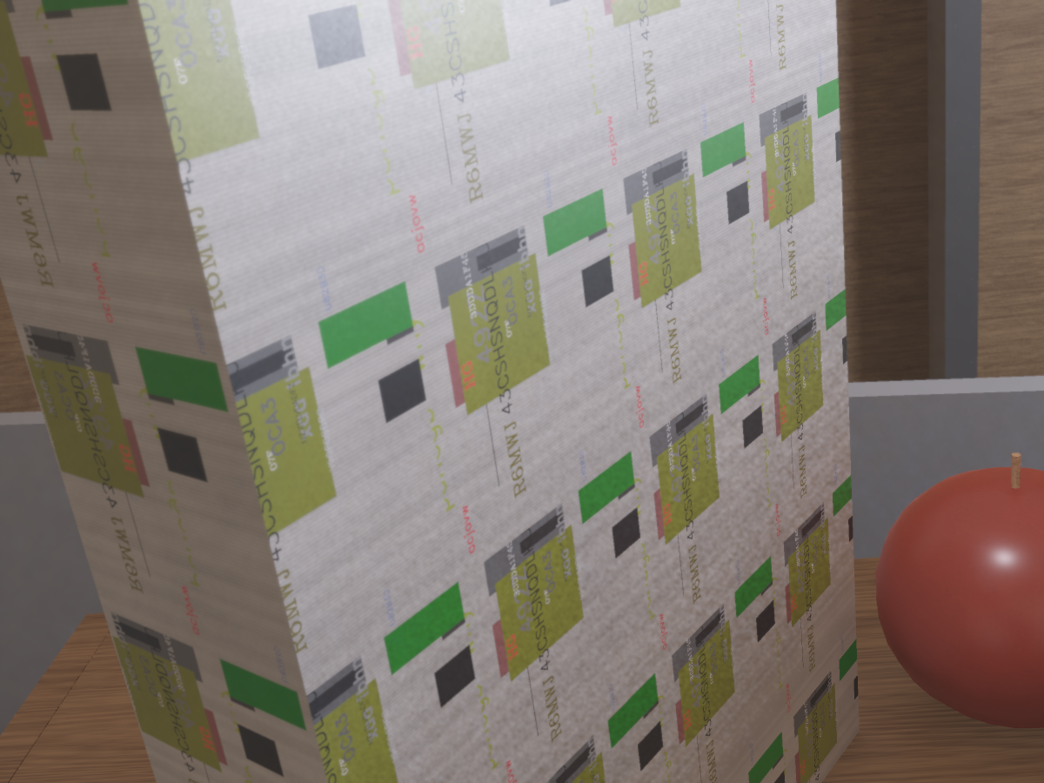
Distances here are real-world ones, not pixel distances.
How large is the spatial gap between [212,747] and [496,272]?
0.313 feet

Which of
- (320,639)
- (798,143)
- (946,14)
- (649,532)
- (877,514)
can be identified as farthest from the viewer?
(946,14)

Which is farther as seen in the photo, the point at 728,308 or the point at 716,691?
the point at 716,691

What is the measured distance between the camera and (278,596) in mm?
180

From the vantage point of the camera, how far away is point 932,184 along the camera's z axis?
96.73 inches

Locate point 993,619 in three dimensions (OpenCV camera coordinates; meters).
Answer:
(0.128, 0.062, 0.334)

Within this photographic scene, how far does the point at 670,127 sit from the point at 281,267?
10.2 cm

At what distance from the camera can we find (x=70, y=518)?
83.9cm

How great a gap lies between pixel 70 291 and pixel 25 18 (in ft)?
0.131

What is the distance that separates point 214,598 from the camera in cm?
19.2

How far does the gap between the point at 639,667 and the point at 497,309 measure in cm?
9.6

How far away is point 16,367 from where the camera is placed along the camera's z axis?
9.351 ft

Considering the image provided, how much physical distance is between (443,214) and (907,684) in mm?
269

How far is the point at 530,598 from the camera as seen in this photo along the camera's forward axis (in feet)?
0.750

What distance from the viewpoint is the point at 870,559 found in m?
0.463

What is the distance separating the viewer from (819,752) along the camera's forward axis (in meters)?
0.352

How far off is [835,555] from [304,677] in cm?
19.6

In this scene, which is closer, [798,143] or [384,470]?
[384,470]

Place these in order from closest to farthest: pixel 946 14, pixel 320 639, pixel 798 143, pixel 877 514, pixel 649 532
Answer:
pixel 320 639 → pixel 649 532 → pixel 798 143 → pixel 877 514 → pixel 946 14

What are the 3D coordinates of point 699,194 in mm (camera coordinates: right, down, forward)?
(37, -41, 256)

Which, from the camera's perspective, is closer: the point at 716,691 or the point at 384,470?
the point at 384,470

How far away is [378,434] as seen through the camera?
0.191 m

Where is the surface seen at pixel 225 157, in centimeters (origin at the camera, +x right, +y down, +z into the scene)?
(-3.9, -3.1, 16.1)
